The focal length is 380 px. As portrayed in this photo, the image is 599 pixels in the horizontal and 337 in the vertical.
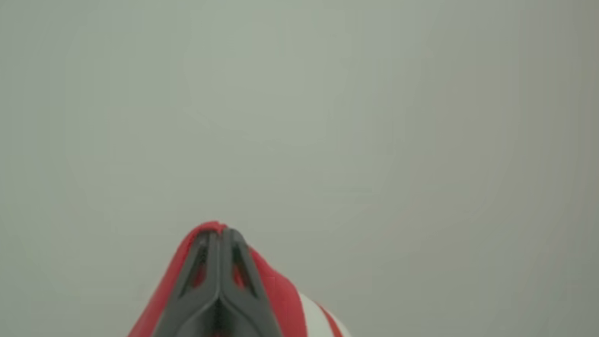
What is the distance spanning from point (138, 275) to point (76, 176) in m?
0.16

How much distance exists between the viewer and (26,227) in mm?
430

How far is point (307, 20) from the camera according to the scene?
537mm

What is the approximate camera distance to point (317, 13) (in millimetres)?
541

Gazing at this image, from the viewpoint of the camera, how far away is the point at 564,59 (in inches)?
24.94

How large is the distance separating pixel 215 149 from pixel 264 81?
0.371 feet

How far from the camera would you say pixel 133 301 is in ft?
1.54

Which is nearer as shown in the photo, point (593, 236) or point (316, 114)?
point (316, 114)

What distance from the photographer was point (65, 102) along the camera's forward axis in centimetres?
44.4

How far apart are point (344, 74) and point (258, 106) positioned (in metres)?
0.13

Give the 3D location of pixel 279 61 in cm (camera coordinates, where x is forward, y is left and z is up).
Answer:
(52.5, 2.9, 14.3)

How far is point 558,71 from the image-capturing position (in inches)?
24.83

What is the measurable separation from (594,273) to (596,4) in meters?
0.41

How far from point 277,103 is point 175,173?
16.7cm

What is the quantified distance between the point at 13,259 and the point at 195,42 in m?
0.38

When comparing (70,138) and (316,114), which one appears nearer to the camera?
(70,138)

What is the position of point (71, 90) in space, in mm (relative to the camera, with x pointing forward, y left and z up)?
(447, 291, 103)

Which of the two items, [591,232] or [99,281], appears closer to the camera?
[99,281]

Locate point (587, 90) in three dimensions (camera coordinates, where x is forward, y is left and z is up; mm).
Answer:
(643, -422, 112)

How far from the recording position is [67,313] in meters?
0.44

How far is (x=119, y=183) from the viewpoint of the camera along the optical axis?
461 mm
